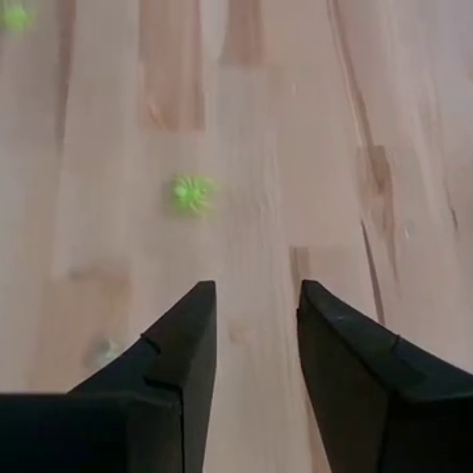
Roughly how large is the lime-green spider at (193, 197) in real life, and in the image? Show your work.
True size ≈ 2.3 cm
Edge pixels: (193, 176), (193, 213)
Apparent size = 213 - 176 = 37 px
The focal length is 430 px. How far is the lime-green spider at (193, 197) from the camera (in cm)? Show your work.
Depth = focal length · true size / apparent size = 430 · 2.3 / 37 = 26.7 cm
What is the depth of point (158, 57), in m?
0.284
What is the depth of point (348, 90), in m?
0.278
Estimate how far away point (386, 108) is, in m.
0.274
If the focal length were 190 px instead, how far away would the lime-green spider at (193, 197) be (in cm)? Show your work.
Depth = focal length · true size / apparent size = 190 · 2.3 / 37 = 11.8 cm
